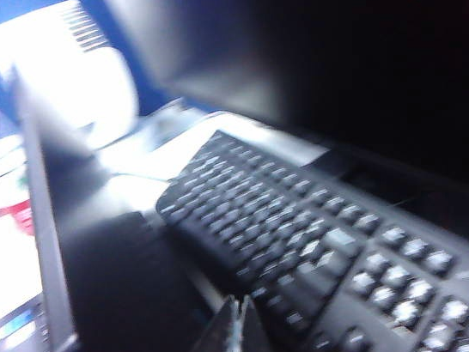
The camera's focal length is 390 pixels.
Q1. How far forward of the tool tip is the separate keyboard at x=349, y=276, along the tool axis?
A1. Roughly 15.6 cm ahead of the tips.

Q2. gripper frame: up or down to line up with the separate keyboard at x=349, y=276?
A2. It's down.

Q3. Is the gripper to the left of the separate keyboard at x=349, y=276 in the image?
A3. Yes.

